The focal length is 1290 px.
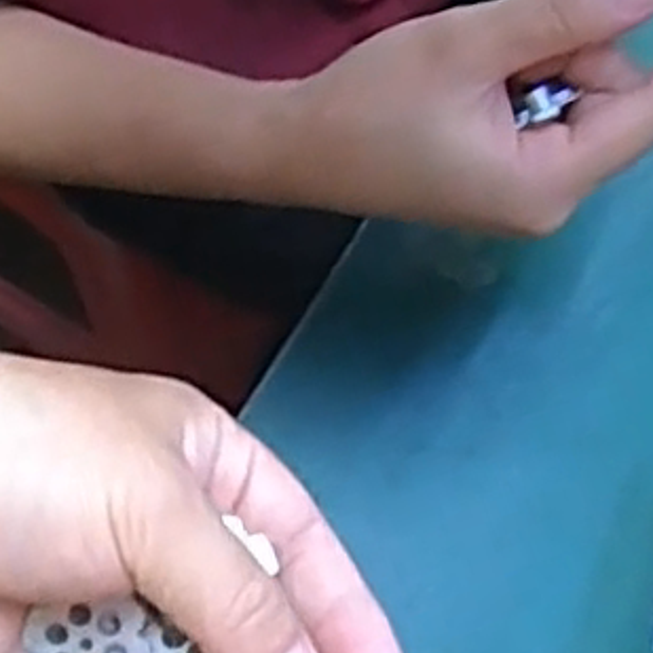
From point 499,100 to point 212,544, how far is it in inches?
5.95

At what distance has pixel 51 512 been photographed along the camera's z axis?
24.9 cm

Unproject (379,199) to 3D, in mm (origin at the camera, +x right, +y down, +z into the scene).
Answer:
(15, -36, 363)

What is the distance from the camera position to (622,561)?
1.514 ft

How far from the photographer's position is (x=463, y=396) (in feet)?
1.598

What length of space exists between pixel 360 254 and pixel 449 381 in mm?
58

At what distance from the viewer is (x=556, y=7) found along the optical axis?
335mm

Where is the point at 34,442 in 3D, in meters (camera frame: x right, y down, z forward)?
(-0.056, 0.022, 0.251)

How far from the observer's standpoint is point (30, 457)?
250mm

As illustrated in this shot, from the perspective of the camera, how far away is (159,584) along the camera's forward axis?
0.840ft

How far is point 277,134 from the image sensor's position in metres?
0.367

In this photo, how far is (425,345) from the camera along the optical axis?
492 mm

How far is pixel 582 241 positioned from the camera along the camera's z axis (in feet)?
1.628

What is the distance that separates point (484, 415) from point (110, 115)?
7.03 inches

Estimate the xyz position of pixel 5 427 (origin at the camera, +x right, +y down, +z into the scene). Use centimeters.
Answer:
(-6.1, 1.9, 25.1)
